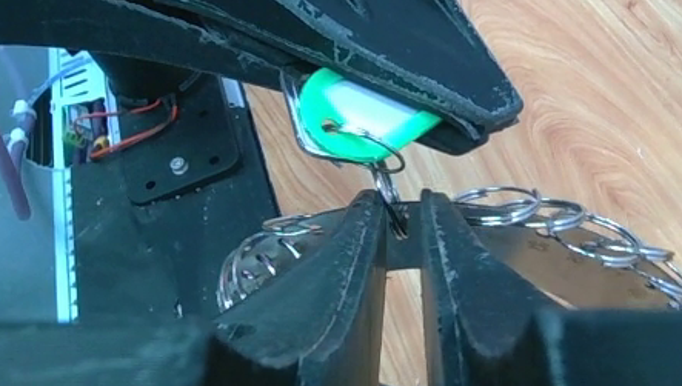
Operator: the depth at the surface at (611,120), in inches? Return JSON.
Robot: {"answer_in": 14.4}
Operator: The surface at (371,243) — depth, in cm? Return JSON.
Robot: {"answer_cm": 11.7}
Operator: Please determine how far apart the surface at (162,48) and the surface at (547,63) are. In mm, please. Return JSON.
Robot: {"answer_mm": 317}
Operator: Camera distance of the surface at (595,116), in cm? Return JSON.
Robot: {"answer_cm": 37.2}
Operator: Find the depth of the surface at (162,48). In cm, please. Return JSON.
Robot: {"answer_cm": 13.4}
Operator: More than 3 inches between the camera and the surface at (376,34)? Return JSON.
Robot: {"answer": true}
